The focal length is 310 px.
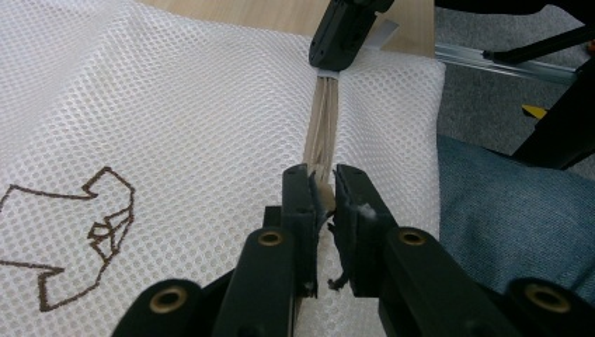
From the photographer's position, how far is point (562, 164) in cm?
36.8

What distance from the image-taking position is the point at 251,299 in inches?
1.99

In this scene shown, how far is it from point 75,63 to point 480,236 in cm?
27.4

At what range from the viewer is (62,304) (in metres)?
0.130

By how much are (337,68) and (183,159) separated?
0.347ft

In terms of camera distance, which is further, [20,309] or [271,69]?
[271,69]

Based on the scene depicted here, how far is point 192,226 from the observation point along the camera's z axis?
14.5 cm

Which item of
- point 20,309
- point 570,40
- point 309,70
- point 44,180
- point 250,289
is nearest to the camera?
point 250,289

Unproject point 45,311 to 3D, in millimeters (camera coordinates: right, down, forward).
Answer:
(-107, 60, 128)

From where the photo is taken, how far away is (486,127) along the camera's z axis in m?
1.026

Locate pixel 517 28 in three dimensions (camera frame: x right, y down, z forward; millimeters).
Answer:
(932, -594, 1282)

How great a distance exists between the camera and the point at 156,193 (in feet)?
0.502

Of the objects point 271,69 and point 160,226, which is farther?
point 271,69

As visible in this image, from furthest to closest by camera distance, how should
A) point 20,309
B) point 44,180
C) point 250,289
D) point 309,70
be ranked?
point 309,70, point 44,180, point 20,309, point 250,289

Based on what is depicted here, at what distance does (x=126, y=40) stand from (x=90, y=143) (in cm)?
7.3

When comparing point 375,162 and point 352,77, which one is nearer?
point 375,162

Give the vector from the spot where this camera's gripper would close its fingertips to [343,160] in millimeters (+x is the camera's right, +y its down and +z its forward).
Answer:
(13, -11, 37)

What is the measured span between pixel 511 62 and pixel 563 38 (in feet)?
0.523

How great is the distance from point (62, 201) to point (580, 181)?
34.2cm

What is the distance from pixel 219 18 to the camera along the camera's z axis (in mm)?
216

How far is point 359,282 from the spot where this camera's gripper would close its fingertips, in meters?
0.044

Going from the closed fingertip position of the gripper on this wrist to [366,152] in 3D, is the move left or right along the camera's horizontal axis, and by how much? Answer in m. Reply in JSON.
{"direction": "right", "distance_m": 0.027}

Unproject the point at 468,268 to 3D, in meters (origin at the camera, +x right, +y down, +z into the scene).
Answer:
(0.113, 0.067, 0.201)

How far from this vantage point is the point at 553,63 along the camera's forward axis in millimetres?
1178

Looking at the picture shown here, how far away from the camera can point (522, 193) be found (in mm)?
204

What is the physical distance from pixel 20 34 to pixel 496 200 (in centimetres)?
33.0

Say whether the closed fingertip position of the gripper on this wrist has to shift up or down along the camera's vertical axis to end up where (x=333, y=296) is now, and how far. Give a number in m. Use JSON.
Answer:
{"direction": "down", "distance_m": 0.036}
